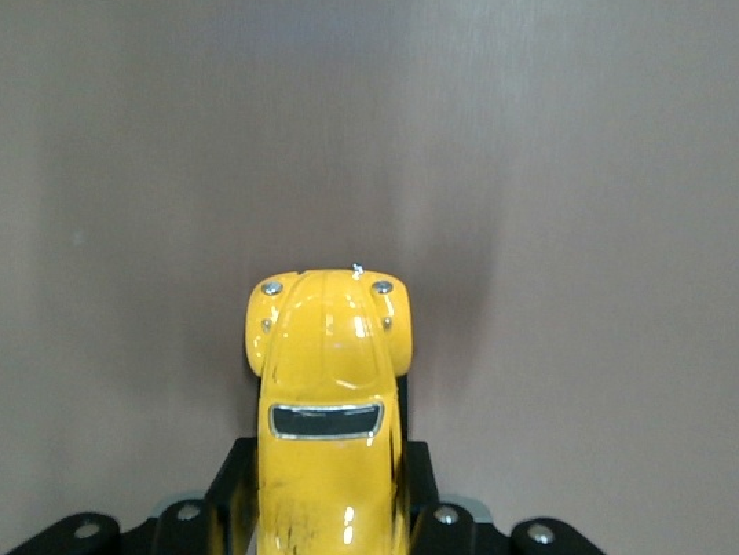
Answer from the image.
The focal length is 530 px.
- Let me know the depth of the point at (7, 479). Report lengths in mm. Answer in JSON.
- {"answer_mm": 164}
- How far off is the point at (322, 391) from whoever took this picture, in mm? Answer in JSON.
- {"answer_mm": 135}
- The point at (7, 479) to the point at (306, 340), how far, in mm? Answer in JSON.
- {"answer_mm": 110}
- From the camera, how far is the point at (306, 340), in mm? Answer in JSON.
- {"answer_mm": 137}
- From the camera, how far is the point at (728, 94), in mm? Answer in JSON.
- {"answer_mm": 159}
